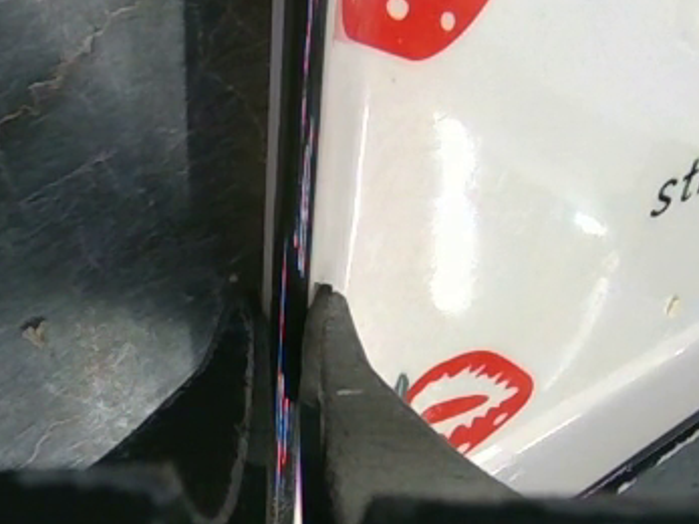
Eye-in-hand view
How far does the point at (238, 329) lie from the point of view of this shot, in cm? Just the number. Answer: 12.2
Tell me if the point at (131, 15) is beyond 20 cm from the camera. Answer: no
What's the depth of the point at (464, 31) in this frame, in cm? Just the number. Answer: 14.4
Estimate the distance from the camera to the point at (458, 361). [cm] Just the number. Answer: 20.9
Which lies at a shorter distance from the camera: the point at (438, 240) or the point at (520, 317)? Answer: point at (438, 240)
